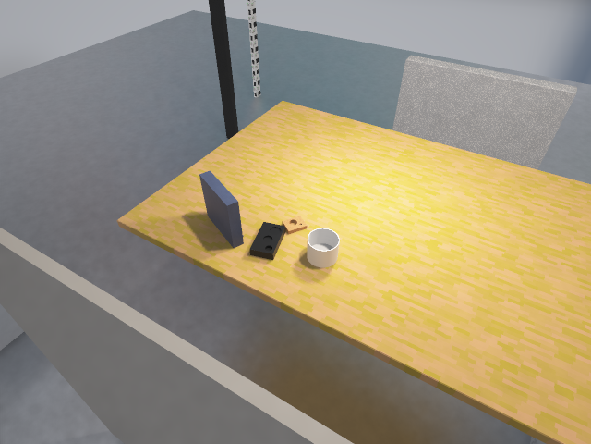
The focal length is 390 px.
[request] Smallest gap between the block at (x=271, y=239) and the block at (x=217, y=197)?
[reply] about 0.035 meters
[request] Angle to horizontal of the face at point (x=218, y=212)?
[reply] about 90 degrees
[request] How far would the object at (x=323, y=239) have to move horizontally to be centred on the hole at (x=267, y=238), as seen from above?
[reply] about 0.163 meters
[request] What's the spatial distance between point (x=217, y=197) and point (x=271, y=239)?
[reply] about 0.198 meters
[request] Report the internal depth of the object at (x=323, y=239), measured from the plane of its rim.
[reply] about 0.060 meters
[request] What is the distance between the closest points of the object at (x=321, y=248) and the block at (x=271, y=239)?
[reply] about 0.086 meters
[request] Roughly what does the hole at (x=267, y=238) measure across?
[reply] about 0.028 meters
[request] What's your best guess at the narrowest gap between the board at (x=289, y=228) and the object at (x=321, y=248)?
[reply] about 0.077 meters
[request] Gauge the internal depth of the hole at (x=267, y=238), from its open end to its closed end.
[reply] about 0.006 meters
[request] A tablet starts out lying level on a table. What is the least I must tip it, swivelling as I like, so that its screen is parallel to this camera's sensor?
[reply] about 47 degrees
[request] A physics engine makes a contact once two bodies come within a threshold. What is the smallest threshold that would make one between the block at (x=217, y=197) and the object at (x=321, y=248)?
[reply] about 0.192 meters
